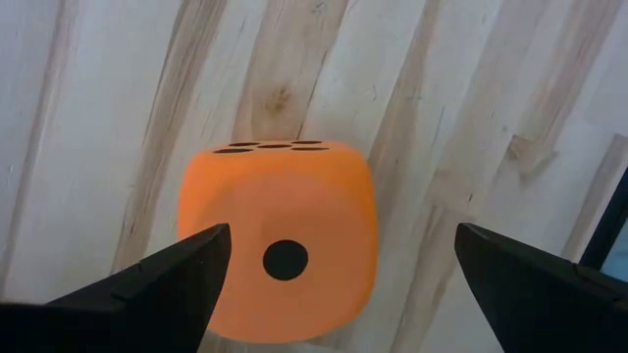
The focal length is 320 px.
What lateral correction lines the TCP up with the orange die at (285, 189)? left 2.2 cm
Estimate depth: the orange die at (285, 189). 12.0 cm
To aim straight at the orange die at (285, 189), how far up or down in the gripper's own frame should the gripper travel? up 1.0 cm
